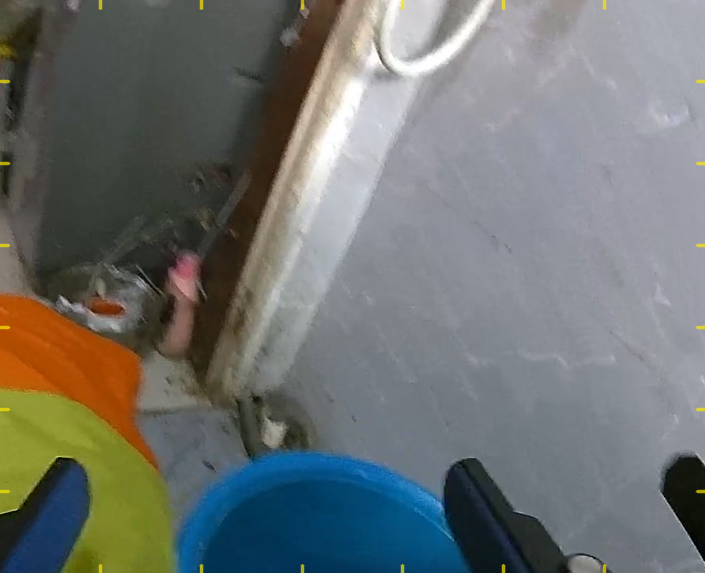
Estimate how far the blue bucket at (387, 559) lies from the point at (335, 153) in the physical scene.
60.2 cm

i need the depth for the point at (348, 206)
84.2 cm

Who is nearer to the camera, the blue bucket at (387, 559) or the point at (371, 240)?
the blue bucket at (387, 559)

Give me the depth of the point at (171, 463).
76.9 cm

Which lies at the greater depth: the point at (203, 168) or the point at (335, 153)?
the point at (203, 168)

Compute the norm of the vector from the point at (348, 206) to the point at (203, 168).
39.8 cm

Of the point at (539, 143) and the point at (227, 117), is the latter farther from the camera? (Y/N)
Y

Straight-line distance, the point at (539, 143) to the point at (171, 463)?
77.9 cm

